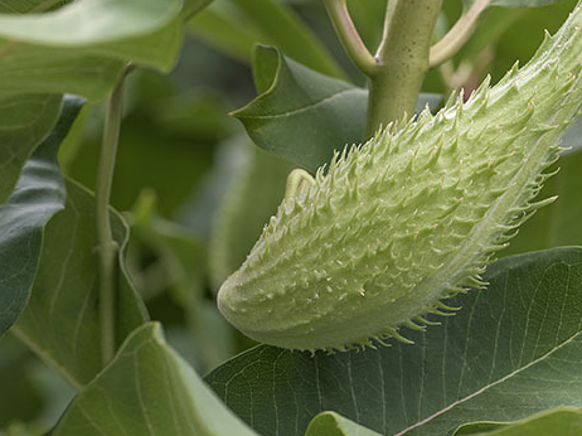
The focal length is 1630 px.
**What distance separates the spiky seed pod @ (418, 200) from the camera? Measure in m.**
0.296 m

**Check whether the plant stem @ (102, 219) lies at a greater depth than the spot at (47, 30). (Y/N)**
Y

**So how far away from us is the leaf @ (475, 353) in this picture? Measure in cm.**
32.9 cm

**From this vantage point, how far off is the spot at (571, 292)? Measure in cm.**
32.6 cm

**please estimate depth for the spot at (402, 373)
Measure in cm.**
33.0 cm

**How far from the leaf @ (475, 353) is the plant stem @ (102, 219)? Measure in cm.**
8.8 cm

